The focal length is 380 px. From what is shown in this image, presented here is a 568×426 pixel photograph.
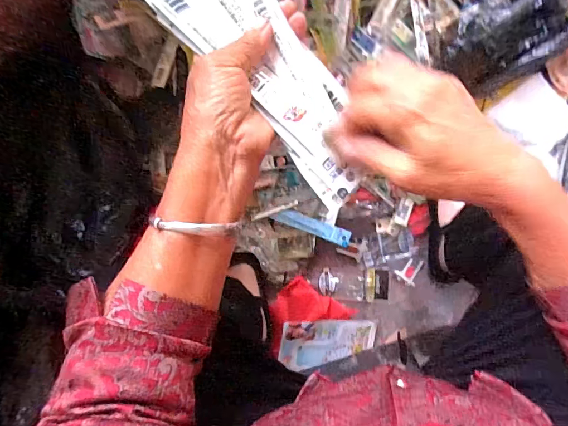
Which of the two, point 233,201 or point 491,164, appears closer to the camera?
point 491,164

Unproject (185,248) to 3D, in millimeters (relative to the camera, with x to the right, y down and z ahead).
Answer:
(-63, 24, 255)

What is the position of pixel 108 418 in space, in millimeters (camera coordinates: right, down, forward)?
(-101, 120, 227)

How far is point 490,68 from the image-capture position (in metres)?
0.674

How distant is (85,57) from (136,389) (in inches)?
25.61

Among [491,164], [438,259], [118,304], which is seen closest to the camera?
[491,164]

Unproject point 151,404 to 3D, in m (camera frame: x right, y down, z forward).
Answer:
(-0.081, 0.119, 0.240)

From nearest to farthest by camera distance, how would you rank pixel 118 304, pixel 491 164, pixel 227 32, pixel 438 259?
pixel 491 164 < pixel 118 304 < pixel 227 32 < pixel 438 259

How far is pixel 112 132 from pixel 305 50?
1.789 ft

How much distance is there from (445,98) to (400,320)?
569mm

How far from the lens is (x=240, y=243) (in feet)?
2.302

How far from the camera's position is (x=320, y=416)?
236 mm

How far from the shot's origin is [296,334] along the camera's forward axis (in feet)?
2.122

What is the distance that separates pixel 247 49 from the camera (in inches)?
10.52

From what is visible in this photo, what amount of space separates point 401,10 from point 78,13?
57.4 cm

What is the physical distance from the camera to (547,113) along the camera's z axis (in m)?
0.671

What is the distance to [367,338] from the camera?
683mm

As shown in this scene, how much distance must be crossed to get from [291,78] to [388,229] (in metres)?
0.480

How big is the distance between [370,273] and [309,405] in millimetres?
480

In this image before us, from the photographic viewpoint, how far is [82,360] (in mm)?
242

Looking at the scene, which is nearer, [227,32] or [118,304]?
[118,304]

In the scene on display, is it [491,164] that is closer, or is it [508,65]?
[491,164]

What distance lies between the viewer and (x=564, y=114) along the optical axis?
26.03 inches
